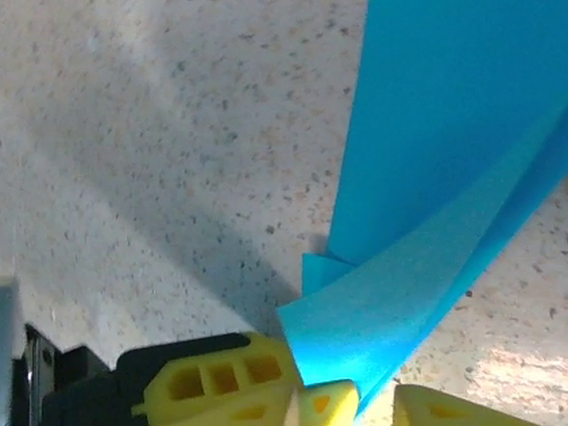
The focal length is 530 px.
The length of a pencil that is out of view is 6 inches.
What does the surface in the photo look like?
Pale with dark speckles
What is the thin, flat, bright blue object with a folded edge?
A sheet of paper
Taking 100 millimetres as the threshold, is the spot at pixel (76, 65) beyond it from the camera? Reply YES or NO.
YES
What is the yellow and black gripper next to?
The gripper is next to the folded blue sheet.
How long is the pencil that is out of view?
The pencil is 6 inches long.
